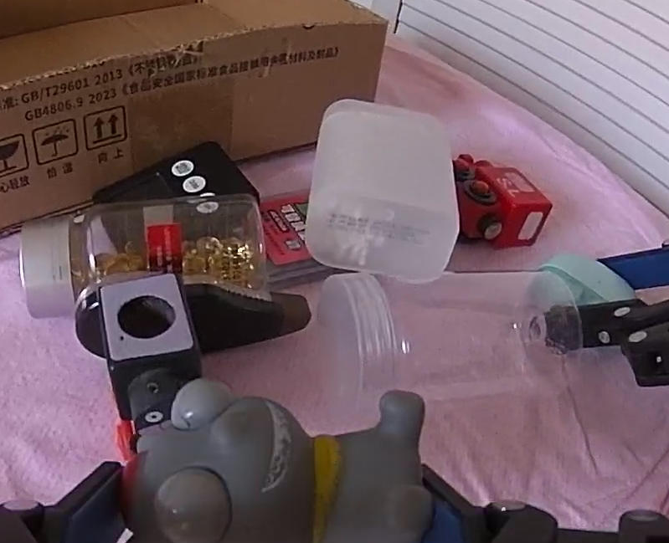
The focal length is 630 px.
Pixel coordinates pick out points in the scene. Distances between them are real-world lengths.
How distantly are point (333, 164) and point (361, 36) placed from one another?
0.106 meters

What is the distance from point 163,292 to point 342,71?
0.193 m

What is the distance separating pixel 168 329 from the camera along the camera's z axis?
178mm

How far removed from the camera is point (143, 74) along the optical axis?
262 mm

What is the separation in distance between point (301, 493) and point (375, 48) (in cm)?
27.6

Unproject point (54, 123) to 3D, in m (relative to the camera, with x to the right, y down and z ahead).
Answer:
(-0.121, -0.067, 0.249)

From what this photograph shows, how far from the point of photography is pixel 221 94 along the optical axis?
11.64 inches

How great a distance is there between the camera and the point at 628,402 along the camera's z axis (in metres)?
0.252

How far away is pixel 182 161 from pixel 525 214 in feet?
0.568

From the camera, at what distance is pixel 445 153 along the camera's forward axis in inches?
11.14

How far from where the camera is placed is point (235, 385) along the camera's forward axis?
0.742 ft

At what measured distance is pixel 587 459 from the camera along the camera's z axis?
8.88 inches

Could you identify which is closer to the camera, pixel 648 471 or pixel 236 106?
pixel 648 471

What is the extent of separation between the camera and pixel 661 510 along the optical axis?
20.8 centimetres

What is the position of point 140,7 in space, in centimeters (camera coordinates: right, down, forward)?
(-15.7, -22.5, 47.4)

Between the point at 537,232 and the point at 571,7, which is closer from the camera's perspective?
the point at 537,232

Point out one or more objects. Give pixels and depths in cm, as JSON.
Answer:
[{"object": "grey toy dog", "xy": [266, 502], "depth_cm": 11.5}]

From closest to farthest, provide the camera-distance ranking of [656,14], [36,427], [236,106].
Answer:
[36,427], [236,106], [656,14]
